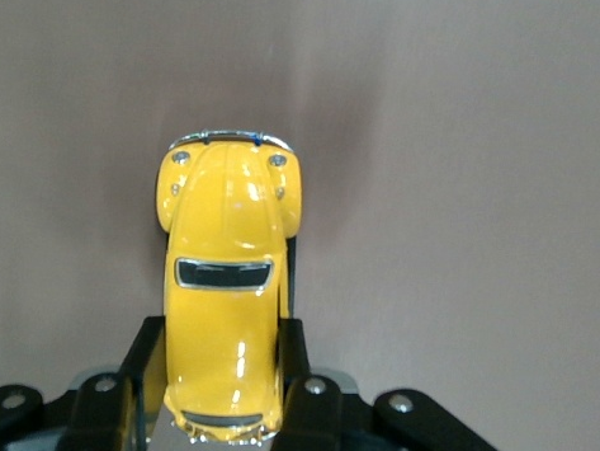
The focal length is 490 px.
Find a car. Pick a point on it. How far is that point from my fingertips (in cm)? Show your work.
Where the fingertips would meet: at (225, 347), depth: about 16.4 cm
Car: at (226, 295), depth: about 14.3 cm
Ahead = object depth - fingertip depth = 14.3 - 16.4 = -2.1 cm
Right of the fingertips: about 0.2 cm
Down from the fingertips: about -2.3 cm
Straight-line distance = sqrt(ahead^2 + right^2 + down^2) = sqrt((-2.1)^2 + 0.2^2 + (-2.3)^2) = 3.1 cm
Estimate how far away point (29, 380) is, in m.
0.188
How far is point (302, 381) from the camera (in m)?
0.117
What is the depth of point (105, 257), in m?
0.179
